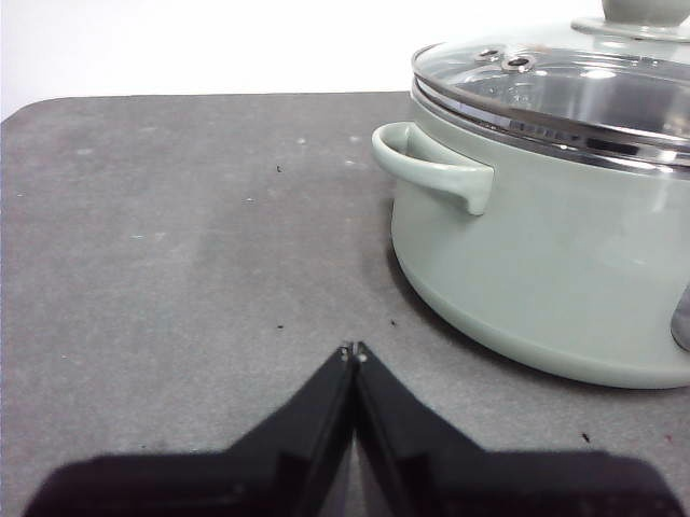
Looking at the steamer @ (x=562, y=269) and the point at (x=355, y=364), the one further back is the steamer @ (x=562, y=269).
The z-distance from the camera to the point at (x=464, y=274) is 25.8 centimeters.
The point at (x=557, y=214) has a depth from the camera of 21.2 centimeters.
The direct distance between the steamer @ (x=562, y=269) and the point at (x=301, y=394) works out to 16.3 centimeters.
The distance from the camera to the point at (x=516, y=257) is 23.1 centimeters.
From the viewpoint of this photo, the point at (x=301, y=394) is 9.9 centimeters away.
